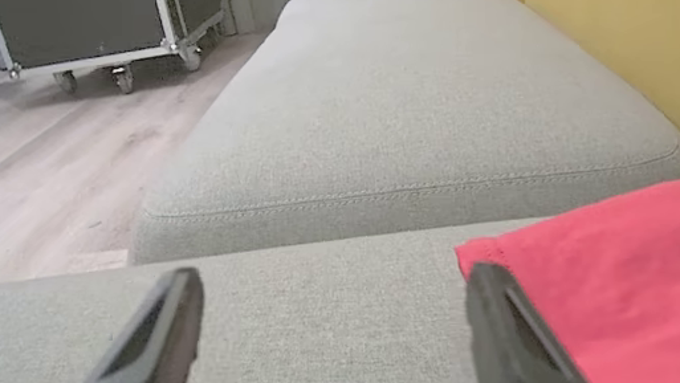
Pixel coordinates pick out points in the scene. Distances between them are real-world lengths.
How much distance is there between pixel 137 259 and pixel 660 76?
0.594m

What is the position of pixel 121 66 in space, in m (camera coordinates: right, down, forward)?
(-0.920, -0.523, 2.762)

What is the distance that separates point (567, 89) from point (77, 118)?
7.072 ft

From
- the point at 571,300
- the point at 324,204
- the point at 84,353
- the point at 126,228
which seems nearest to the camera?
the point at 571,300

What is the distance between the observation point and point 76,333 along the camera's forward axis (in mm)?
356

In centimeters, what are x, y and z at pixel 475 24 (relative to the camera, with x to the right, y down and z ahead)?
(21.4, -26.4, 106.0)

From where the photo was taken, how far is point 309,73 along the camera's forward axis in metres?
0.894

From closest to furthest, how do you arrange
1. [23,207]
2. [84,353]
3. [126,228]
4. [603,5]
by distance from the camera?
[84,353] → [603,5] → [126,228] → [23,207]

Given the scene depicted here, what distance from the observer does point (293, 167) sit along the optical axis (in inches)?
24.90

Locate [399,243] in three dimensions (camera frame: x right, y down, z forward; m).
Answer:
(0.039, 0.034, 0.424)

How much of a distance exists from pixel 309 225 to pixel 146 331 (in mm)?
498

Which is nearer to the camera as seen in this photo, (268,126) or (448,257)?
(448,257)

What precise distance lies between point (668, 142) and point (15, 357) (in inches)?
22.02

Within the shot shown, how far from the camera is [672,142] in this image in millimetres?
605

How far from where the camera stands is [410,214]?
1.921 feet

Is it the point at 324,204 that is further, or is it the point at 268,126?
the point at 268,126

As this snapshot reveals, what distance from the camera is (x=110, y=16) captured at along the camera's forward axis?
2.595 metres

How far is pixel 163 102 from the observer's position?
249.1 centimetres

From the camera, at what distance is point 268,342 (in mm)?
315

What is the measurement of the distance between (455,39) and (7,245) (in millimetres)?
1100

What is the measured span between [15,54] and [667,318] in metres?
2.911

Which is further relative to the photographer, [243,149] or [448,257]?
[243,149]

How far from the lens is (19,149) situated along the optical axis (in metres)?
2.202
